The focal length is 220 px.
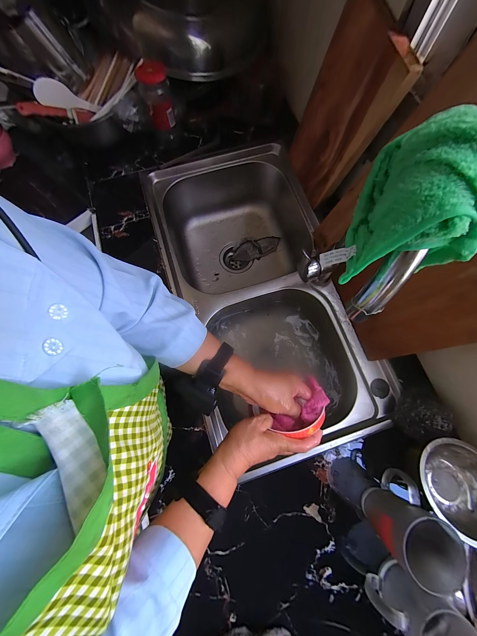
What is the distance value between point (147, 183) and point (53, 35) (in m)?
0.327

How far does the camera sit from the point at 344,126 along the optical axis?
0.418 m

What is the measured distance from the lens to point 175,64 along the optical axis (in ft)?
1.674

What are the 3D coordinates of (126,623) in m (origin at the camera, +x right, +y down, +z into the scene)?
(-0.092, 0.251, 0.184)

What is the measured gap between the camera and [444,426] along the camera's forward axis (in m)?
0.374

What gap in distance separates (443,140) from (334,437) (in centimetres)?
45.4

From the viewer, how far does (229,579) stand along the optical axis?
37.0 cm

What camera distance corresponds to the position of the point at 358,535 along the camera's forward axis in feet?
1.452

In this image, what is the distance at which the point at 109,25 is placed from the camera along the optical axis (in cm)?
48.6

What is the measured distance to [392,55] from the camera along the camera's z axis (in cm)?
31.4

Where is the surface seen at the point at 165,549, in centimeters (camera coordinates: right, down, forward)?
(-7.3, 23.2, 22.4)

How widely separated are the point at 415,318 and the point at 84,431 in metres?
0.455

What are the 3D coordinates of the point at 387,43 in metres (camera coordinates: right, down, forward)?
(0.210, -0.387, 0.316)

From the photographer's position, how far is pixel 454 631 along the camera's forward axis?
315 mm

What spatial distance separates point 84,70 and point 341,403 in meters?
0.992

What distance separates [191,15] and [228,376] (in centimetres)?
72.5

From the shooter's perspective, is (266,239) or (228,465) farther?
(266,239)

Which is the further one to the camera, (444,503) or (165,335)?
(444,503)

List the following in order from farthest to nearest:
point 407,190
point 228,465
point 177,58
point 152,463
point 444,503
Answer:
1. point 177,58
2. point 444,503
3. point 228,465
4. point 152,463
5. point 407,190

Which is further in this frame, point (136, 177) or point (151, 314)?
point (136, 177)

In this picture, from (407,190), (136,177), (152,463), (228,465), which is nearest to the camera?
(407,190)

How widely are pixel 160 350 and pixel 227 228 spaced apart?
0.568 m

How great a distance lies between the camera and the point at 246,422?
318 millimetres
